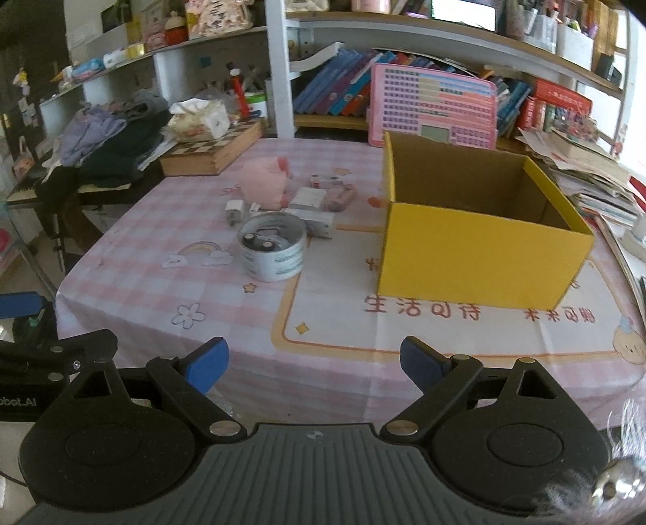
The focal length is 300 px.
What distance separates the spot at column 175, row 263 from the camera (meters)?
0.380 m
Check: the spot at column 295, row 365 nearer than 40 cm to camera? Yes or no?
Yes
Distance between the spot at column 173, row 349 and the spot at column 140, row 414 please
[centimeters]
28.6 cm
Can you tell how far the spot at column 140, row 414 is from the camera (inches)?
2.1 in
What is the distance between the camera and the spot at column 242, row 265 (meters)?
0.373 m
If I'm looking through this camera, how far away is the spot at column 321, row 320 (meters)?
0.305 m
